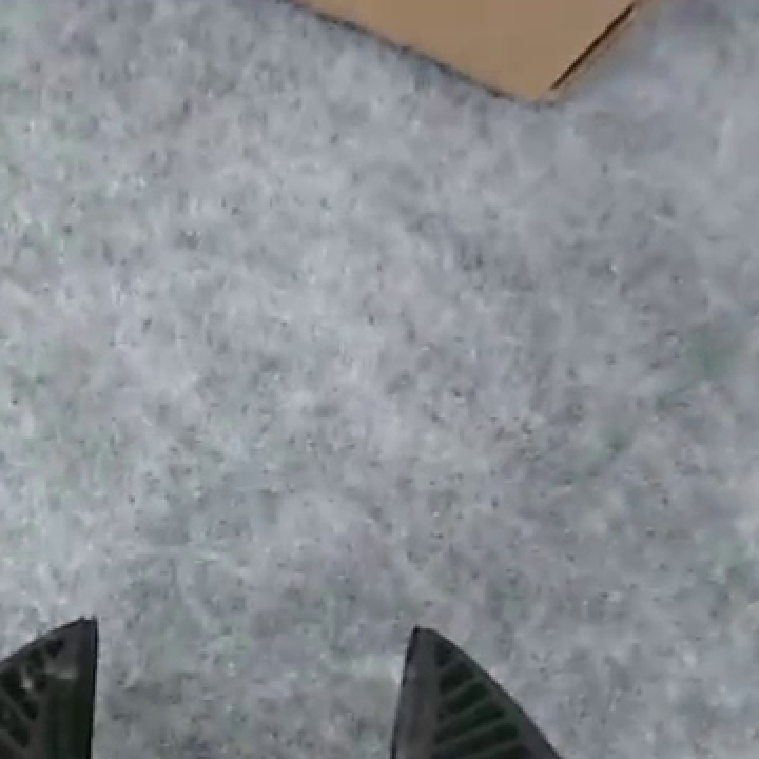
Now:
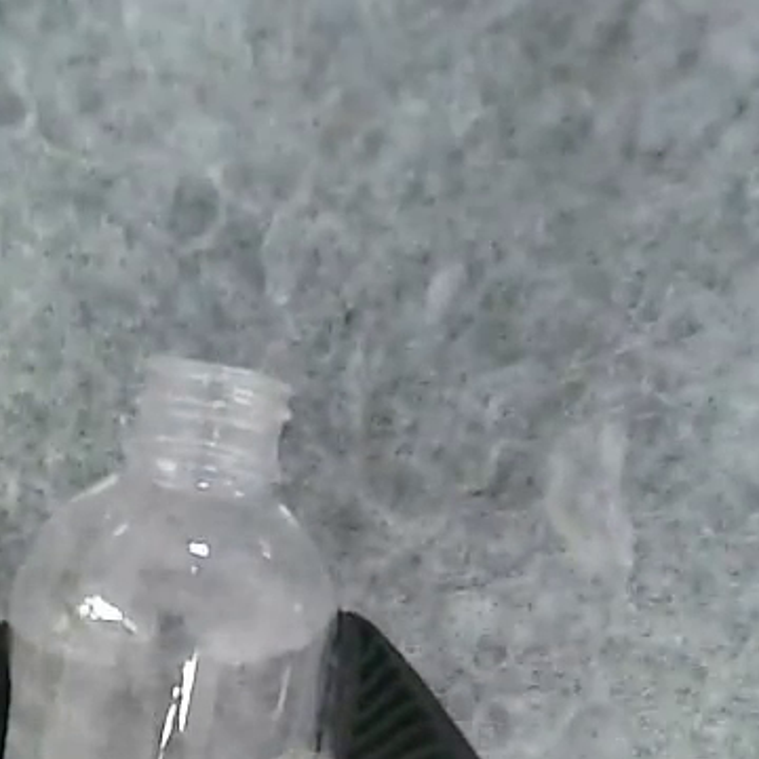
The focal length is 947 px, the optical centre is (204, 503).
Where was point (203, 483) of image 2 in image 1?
out of view
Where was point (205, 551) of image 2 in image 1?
out of view
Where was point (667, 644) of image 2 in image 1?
out of view
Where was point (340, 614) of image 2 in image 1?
moved
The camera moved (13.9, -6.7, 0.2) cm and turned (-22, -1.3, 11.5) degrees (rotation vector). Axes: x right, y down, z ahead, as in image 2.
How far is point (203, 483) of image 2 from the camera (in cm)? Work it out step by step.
Same point in image 1: out of view, so can't triangulate
Depth by eye ~ 12.7 cm
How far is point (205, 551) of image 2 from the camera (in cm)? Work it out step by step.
Same point in image 1: out of view, so can't triangulate
Depth by eye ~ 12.8 cm
